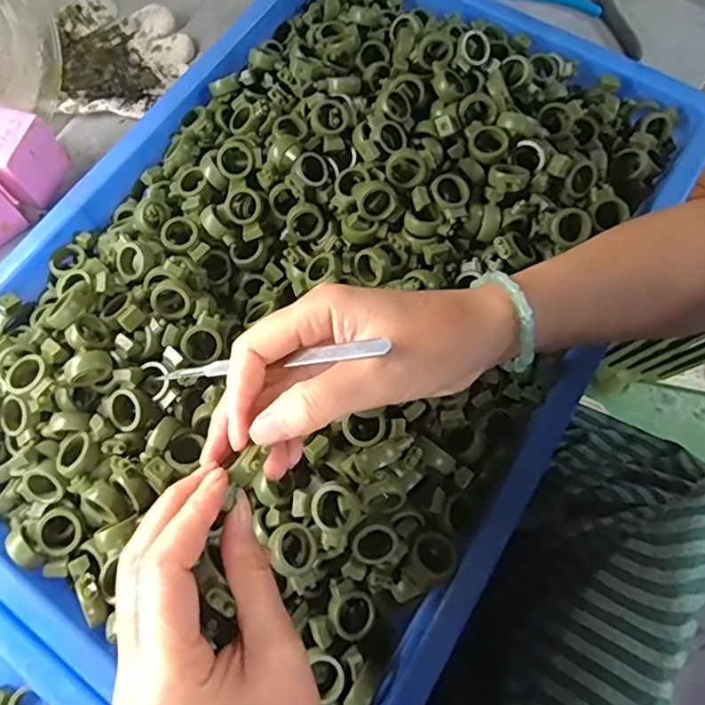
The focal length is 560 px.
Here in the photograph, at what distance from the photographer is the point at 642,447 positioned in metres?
0.562

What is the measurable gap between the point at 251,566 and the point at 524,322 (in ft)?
0.551

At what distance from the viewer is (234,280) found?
0.406m

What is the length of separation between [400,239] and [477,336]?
5.56 inches

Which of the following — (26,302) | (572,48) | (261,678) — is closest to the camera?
(261,678)

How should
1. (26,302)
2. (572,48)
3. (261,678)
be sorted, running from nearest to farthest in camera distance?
(261,678) → (26,302) → (572,48)

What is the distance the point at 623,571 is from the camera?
37.7 cm

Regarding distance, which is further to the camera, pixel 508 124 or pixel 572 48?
pixel 572 48

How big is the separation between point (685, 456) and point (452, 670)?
0.280m

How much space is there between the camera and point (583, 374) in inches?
14.46

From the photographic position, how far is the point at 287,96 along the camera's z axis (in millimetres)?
418

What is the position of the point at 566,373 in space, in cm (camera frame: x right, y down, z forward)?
(13.1, 0.9, 37.0)

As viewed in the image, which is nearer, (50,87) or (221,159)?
(221,159)

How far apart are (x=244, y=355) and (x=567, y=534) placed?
335 mm

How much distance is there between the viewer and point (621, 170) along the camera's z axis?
0.424 metres

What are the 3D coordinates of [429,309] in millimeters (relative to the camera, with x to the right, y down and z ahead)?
(34, -22, 268)

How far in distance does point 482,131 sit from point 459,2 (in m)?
0.160

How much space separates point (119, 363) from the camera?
0.344 meters

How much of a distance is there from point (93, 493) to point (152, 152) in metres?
0.258

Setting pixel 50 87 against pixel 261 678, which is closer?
pixel 261 678

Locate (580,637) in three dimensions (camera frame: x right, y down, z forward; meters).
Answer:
(0.129, 0.162, 0.364)

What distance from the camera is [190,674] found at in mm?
212

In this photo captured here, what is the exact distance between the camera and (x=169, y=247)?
38.0 centimetres
